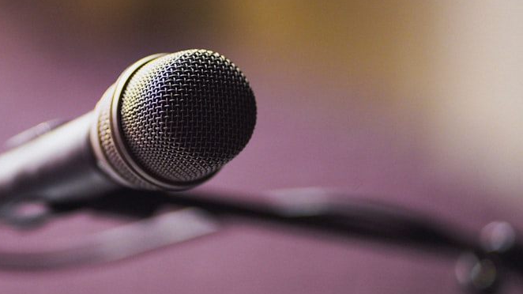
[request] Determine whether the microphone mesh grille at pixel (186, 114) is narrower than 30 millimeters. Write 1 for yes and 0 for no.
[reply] 0
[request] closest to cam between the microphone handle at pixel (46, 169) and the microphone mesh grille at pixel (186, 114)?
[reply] the microphone mesh grille
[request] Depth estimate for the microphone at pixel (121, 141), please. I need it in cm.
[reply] 28.2 centimeters
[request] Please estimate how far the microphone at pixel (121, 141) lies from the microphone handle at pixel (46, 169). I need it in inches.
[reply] 2.3 inches
